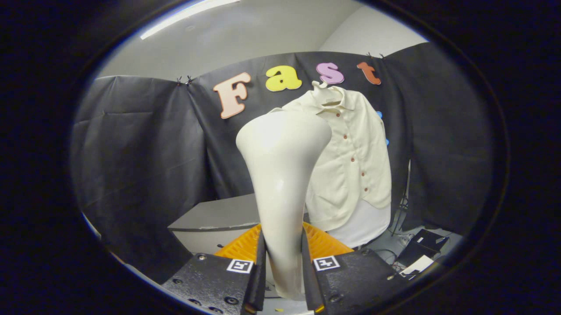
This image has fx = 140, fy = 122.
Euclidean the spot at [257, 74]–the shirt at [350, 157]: 80 centimeters
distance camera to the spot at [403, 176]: 84 centimeters
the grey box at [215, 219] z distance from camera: 41 centimeters
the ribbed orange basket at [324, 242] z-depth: 9 centimeters
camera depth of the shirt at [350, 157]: 48 centimeters
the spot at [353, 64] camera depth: 76 centimeters
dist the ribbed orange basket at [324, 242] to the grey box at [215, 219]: 44 centimeters
